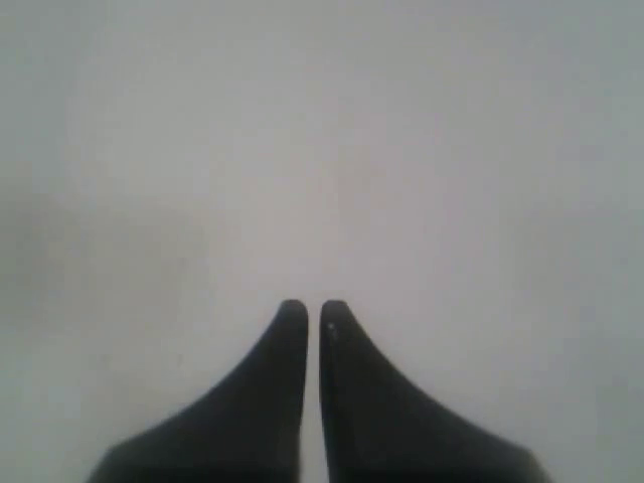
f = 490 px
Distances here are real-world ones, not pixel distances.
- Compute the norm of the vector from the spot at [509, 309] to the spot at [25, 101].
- 387 millimeters
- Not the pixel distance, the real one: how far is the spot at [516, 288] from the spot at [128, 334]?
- 278 millimeters
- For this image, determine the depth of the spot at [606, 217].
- 370 millimeters
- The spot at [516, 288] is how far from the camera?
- 361 millimeters
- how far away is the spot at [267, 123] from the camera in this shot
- 374 millimeters
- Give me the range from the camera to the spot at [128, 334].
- 348 millimeters
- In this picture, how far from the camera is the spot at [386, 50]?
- 387 millimeters
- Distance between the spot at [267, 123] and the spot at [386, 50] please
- 110 millimeters
